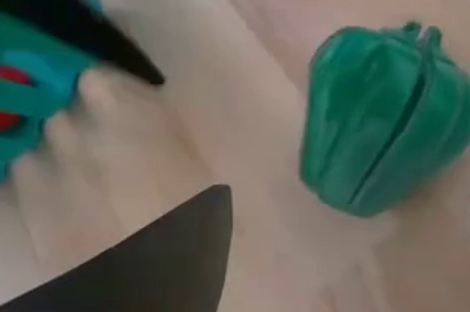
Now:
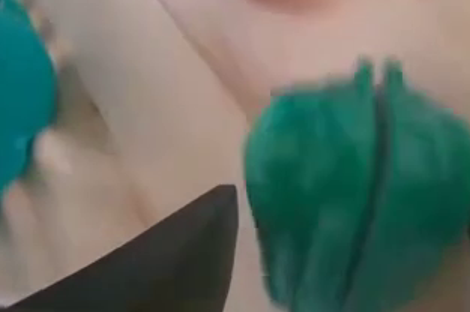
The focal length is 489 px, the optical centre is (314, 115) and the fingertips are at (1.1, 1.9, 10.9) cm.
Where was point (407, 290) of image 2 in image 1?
[408, 190]
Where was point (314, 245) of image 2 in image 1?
[349, 144]
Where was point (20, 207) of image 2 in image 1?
[65, 135]
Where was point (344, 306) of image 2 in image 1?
[357, 193]
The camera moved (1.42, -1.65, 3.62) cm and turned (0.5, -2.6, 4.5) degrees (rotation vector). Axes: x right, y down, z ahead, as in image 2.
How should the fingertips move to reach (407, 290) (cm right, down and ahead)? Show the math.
In image 1: (408, 190)
Lens distortion: small
Without the rotation = (408, 190) rotated by (-0.5, 2.6, -4.5) degrees = (437, 187)
Disparity in y = 187 - 290 = -103 px
Pixels from centre = 187 - 115 = 72 px
Depth = (focal length * move down - pixels from centre * move ahead) / disparity = (489 * (-1.65) - 72 * 3.62) / (-103) = (-806.85 - 260.64) / (-103) = -1067.49 / (-103) = 10.4 cm
Right of the camera = (x - centre x) * depth / focal length = (407 - 314) * 10.4 / 489 = 2.0 cm
Down from the camera = (y - centre y) * depth / focal length = (290 - 115) * 10.4 / 489 = 3.7 cm
From the fingertips = (right, down, depth) - fingertips = (2.0, 3.7, 10.4) - (1.1, 1.9, 10.9) = (0.9, 1.8, -0.5) cm
Would closing now pinch that exact spot? maybe
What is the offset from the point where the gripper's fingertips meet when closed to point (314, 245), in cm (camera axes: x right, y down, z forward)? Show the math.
In image 1: (349, 144)
Lens distortion: small
Without the rotation = (349, 144) rotated by (-0.5, 2.6, -4.5) degrees = (374, 145)
Disparity in y = 145 - 245 = -100 px
Pixels from centre = 145 - 115 = 30 px
Depth = (focal length * move down - pixels from centre * move ahead) / disparity = (489 * (-1.65) - 30 * 3.62) / (-100) = (-806.85 - 108.6) / (-100) = -915.45 / (-100) = 9.2 cm
Right of the camera = (x - centre x) * depth / focal length = (314 - 314) * 9.2 / 489 = 0.0 cm
Down from the camera = (y - centre y) * depth / focal length = (245 - 115) * 9.2 / 489 = 2.4 cm
From the fingertips = (right, down, depth) - fingertips = (0.0, 2.4, 9.2) - (1.1, 1.9, 10.9) = (-1.1, 0.5, -1.7) cm
Would closing now pinch that exact spot? yes
